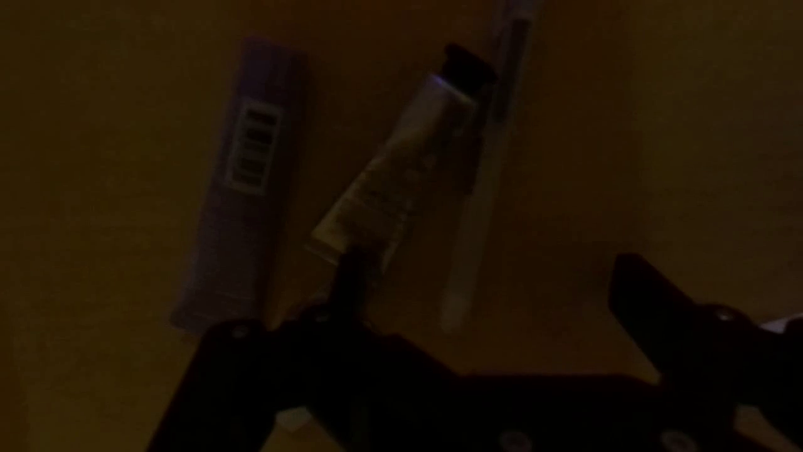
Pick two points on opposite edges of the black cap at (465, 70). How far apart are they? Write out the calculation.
True span ~ 1.1 cm
Opposite edges: (455, 87), (475, 55)
Span in the image = sqrt((475 - 455)**2 + (87 - 55)**2) = 38 px
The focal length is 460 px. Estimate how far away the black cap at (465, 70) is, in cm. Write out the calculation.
Depth = focal length * true span / span in the image = 460 * 1.1 / 38 = 13.3 cm
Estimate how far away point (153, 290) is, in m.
0.15
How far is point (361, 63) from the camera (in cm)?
14.0
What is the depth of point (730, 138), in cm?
15.2
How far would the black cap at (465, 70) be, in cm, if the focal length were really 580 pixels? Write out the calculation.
Depth = focal length * true span / span in the image = 580 * 1.1 / 38 = 16.8 cm
